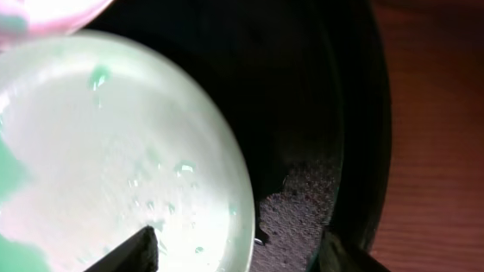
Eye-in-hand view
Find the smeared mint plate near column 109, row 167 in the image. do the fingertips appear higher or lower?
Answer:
lower
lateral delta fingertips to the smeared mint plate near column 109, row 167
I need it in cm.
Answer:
left by 7 cm
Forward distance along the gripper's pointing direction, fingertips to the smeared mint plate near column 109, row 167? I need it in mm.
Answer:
68 mm
